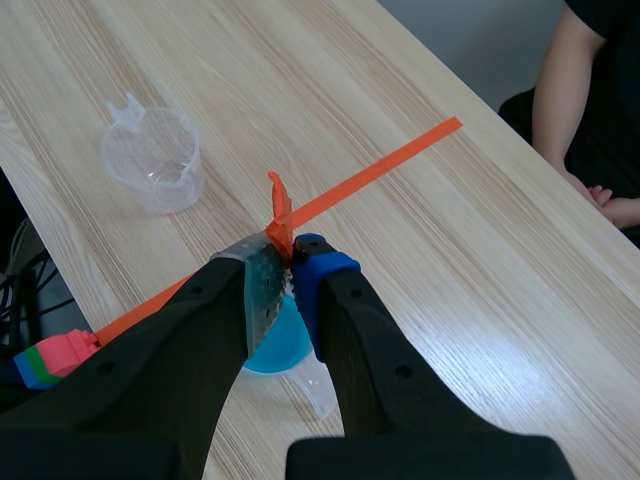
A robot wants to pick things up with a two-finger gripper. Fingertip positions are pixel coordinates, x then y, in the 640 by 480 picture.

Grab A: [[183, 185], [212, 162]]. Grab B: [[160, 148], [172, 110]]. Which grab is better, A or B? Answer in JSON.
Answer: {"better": "B", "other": "finger_hits_object"}

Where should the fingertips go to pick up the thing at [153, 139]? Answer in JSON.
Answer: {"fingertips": [[181, 167], [215, 180]]}

